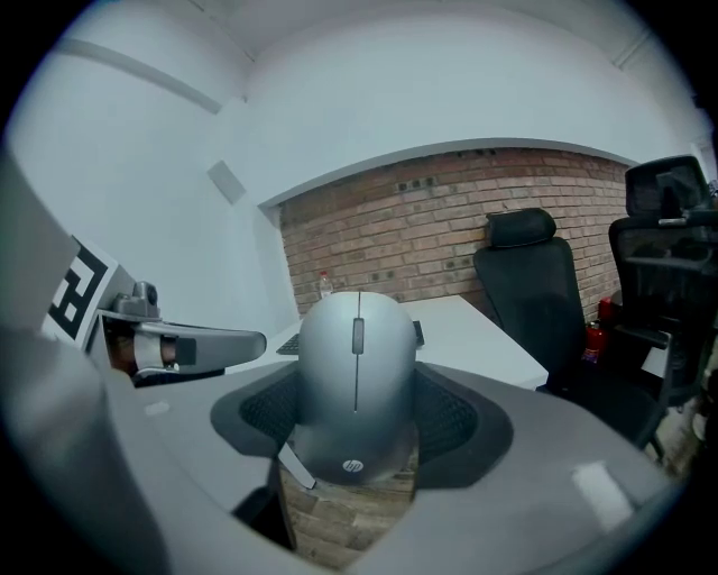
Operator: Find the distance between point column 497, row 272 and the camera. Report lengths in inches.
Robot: around 21.6 in
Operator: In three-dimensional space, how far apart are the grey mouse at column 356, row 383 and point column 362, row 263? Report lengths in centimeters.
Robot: around 79.7 cm
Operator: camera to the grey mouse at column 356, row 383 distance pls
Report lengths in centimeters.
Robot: around 7.2 cm
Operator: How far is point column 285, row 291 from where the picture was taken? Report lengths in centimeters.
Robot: around 94.2 cm
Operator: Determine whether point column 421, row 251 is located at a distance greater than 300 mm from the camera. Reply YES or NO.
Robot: YES
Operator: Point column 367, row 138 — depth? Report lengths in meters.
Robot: around 0.602 m
